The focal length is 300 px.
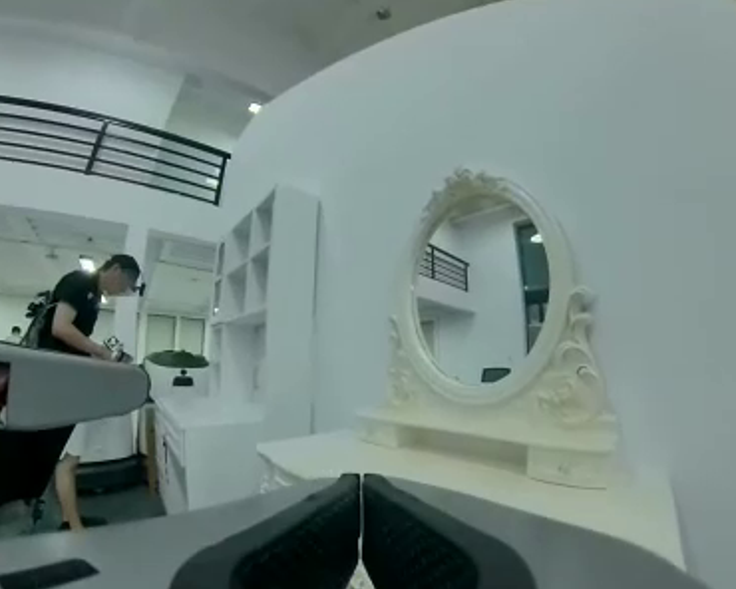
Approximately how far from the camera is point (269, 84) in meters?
3.99

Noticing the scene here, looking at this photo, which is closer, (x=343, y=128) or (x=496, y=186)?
(x=496, y=186)

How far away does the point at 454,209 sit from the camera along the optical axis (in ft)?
3.15

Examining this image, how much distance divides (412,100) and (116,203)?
3.18 m

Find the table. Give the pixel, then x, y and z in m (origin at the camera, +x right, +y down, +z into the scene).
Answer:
(516, 482), at (0.304, 0.373, 0.504)

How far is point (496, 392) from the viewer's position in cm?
71.5

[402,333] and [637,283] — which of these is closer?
[637,283]

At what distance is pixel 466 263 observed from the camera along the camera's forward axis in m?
0.93

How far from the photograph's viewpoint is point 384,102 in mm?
1338

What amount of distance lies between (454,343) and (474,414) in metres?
0.23

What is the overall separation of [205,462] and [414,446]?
828 mm

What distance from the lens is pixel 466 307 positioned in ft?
2.94

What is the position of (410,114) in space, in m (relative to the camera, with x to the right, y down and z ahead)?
(0.181, -0.764, 1.189)

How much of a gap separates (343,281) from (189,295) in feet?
13.63

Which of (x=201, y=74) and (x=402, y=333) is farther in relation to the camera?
(x=201, y=74)

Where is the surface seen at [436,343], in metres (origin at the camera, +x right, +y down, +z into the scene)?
(0.221, 0.155, 0.942)

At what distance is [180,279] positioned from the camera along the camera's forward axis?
4.33m

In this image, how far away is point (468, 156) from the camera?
947 mm
